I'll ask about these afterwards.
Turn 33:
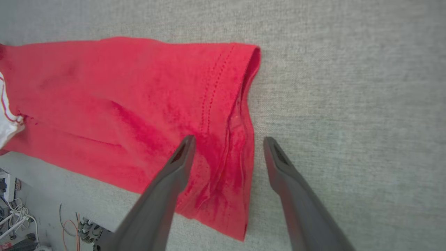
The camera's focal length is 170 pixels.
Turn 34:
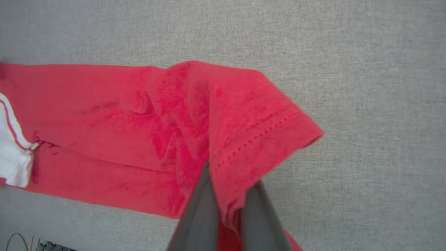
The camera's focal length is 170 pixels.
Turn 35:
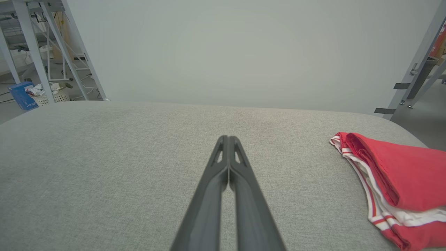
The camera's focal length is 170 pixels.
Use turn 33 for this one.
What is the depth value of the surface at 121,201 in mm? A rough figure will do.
173 millimeters
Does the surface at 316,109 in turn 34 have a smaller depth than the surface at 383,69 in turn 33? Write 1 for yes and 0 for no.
0
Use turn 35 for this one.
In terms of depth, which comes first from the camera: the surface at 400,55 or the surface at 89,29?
the surface at 400,55
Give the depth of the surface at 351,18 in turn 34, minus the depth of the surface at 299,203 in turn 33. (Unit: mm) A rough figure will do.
67 millimeters
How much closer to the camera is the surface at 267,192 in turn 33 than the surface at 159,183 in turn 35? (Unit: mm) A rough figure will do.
131 millimeters
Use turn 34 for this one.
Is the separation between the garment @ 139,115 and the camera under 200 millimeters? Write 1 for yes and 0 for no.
1
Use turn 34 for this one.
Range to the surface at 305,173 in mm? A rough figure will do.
137 millimeters
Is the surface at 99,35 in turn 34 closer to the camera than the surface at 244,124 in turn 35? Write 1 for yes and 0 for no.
1
